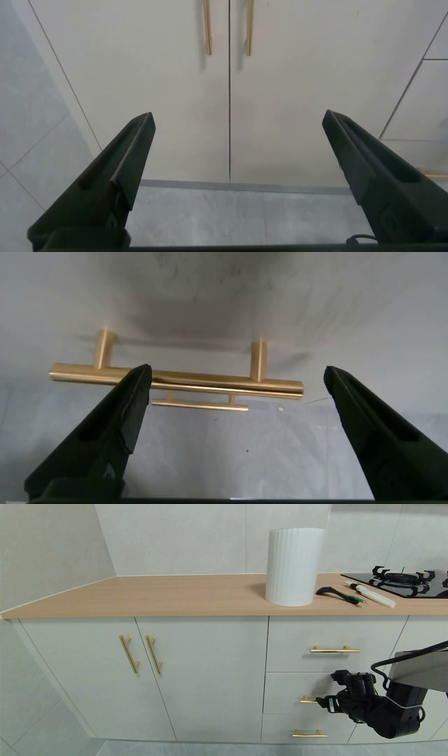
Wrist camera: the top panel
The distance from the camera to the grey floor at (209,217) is 76.9 centimeters.
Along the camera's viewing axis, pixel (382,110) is 54.4 centimeters out.
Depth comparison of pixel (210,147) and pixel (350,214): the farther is pixel (350,214).
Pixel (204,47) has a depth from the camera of 47.9 centimeters.
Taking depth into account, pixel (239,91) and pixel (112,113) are 33.9 centimeters apart.
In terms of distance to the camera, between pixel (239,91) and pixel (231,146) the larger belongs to pixel (231,146).
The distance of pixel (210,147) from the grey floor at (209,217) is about 27.1 centimeters.
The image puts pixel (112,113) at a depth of 60.2 centimeters.
